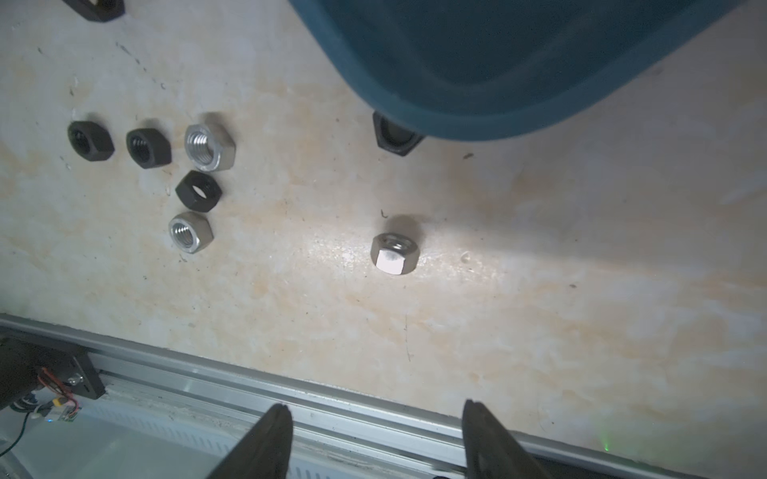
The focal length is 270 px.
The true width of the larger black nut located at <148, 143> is 2.5 cm.
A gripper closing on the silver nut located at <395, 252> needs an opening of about 2.6 cm.
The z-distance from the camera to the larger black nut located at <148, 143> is 16.4 cm.
